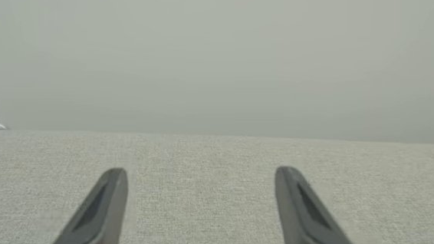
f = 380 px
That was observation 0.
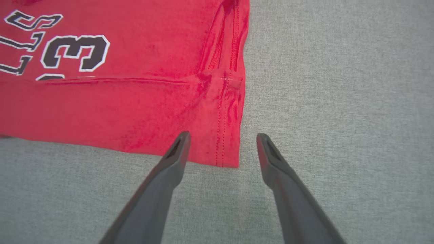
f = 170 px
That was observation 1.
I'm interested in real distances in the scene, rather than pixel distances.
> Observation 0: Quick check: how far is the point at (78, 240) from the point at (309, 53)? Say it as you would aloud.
twenty-six inches
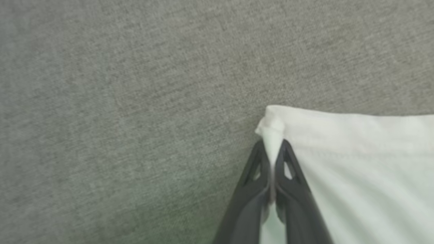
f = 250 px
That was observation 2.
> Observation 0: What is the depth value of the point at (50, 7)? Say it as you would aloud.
twenty-four inches
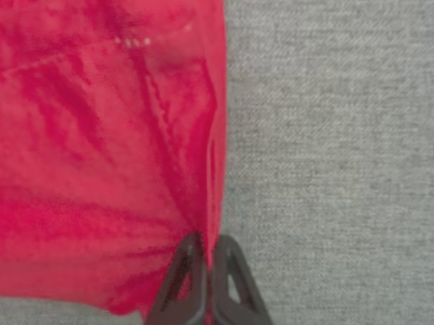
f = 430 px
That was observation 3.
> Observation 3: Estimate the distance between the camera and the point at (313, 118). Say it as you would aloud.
five inches
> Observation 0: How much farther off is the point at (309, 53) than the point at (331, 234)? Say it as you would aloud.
twenty-four inches
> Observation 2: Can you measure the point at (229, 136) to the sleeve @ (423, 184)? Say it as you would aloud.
three inches
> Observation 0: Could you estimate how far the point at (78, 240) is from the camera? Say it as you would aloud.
three inches
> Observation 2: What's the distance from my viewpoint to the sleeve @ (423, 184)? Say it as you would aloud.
four inches
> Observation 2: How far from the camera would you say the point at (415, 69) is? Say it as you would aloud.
four inches
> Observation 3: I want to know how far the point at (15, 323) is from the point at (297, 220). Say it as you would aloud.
three inches
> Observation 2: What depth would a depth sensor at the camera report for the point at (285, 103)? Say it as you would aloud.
four inches
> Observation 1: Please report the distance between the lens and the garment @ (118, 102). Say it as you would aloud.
six inches
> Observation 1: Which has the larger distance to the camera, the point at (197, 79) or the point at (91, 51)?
the point at (91, 51)
